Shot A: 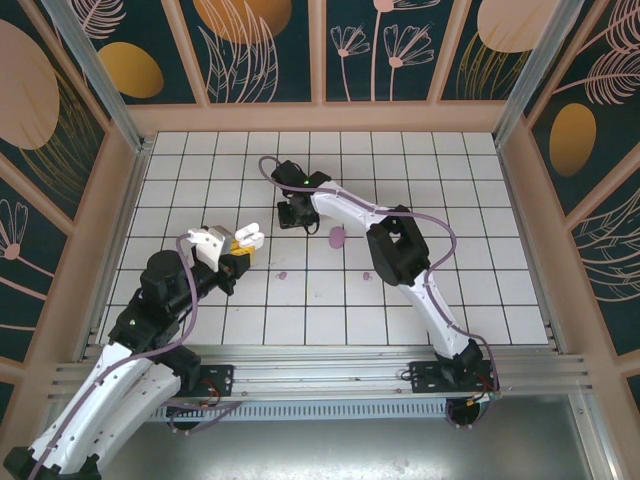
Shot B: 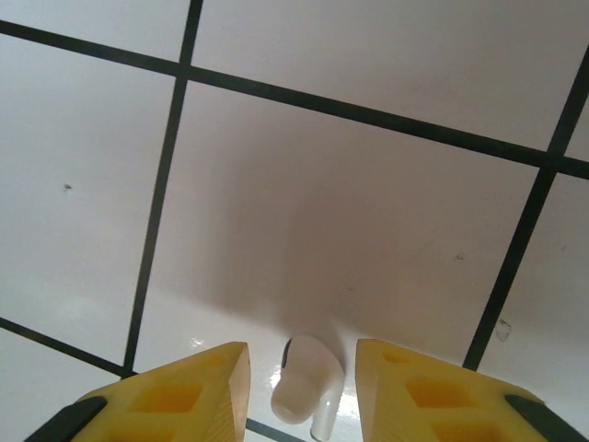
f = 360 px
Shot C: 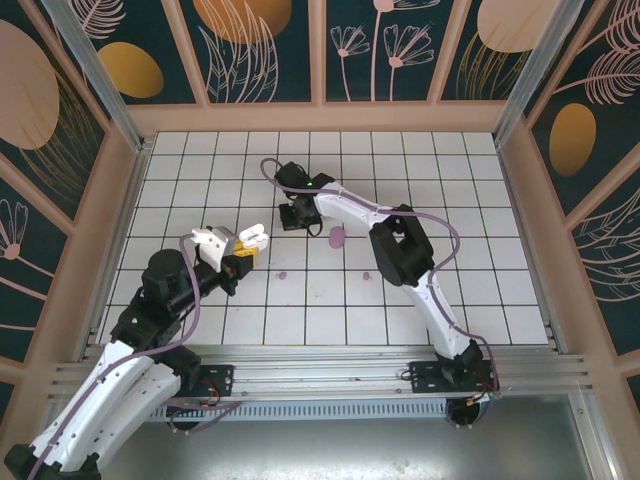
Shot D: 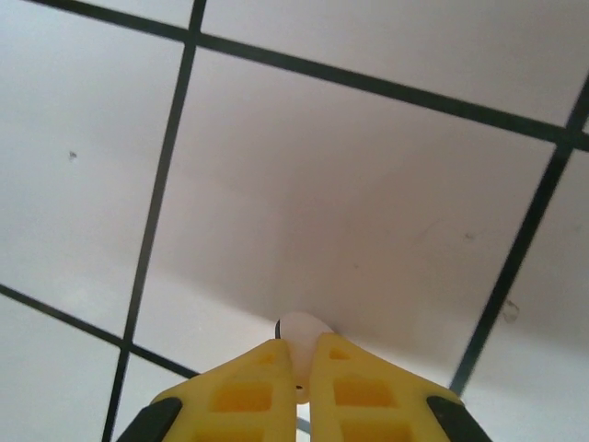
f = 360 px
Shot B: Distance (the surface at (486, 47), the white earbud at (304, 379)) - 4 in
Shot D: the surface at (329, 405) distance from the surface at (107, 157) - 4 in
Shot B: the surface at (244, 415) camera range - 3 in
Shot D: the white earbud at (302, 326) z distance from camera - 4 in
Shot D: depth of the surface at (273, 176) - 4 in
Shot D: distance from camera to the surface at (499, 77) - 3 in
